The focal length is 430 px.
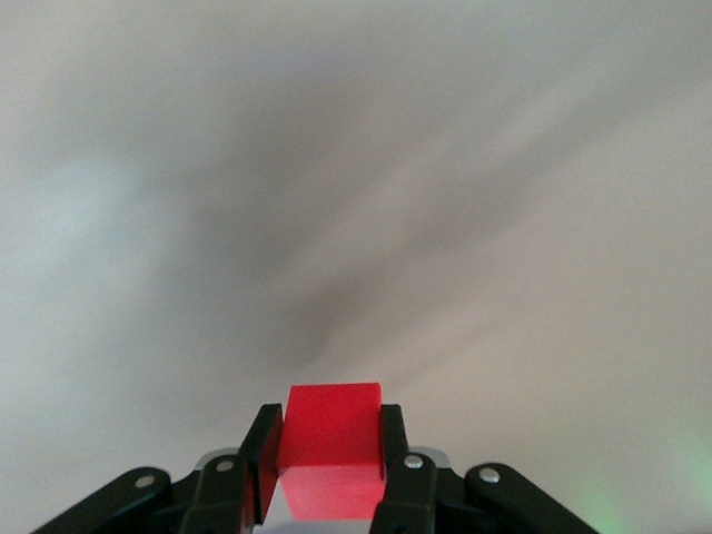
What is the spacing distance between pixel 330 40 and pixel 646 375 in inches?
12.49

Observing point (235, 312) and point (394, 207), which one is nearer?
point (394, 207)

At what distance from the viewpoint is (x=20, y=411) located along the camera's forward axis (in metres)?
0.307

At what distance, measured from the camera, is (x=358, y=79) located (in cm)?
19.2

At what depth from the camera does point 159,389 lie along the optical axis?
30.1cm

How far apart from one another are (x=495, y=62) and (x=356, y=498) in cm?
18.7

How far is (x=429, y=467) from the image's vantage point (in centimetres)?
11.4

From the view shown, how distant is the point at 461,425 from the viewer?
1.117ft

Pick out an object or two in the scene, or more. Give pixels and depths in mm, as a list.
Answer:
- red cube [330,446]: 144 mm

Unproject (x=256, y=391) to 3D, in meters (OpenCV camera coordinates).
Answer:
(-0.073, 0.087, 0.306)

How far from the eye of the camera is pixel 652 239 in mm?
248

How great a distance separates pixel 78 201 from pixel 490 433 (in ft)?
1.079

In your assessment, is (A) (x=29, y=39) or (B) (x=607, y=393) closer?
(A) (x=29, y=39)

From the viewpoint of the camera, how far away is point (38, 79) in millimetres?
186

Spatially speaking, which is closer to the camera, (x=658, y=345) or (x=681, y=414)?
(x=658, y=345)

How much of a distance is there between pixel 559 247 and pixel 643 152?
0.208ft

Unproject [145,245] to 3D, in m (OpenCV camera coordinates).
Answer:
(-0.117, -0.013, 0.235)

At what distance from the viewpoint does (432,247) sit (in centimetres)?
24.4
